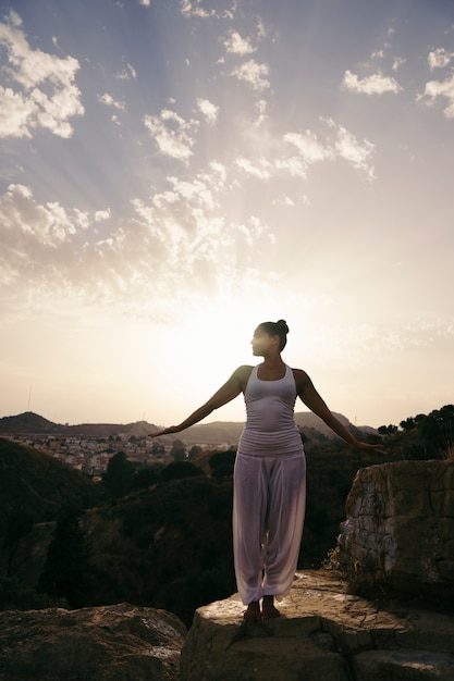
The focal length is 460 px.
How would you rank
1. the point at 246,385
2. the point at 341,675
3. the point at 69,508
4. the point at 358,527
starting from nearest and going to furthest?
the point at 341,675 → the point at 246,385 → the point at 358,527 → the point at 69,508

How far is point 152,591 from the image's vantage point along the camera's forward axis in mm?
30562

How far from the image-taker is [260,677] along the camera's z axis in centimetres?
316

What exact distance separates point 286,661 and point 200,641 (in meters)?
0.75

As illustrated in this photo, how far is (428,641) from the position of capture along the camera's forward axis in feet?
10.9

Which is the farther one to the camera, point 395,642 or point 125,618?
point 125,618

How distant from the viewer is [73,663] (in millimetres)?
4184

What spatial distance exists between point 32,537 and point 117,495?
25082mm

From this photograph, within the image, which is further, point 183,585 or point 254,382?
point 183,585

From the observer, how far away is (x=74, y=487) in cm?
6488

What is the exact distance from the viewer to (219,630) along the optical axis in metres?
3.45

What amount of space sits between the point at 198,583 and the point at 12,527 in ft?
68.5

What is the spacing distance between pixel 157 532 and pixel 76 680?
36790 millimetres

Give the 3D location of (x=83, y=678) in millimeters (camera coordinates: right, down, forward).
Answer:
(-1239, 2914, 4008)

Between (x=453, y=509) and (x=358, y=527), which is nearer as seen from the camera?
(x=453, y=509)

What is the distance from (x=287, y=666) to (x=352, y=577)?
2.14 meters

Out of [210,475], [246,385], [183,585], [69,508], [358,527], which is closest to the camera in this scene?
[246,385]

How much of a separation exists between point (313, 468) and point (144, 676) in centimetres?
3911

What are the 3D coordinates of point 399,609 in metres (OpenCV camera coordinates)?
(1.43, 2.25, 3.88)

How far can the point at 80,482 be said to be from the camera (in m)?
68.2

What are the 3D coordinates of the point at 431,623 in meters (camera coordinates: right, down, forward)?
(1.56, 2.16, 3.54)

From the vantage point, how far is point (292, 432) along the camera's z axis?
3.74m

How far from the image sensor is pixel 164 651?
473 centimetres
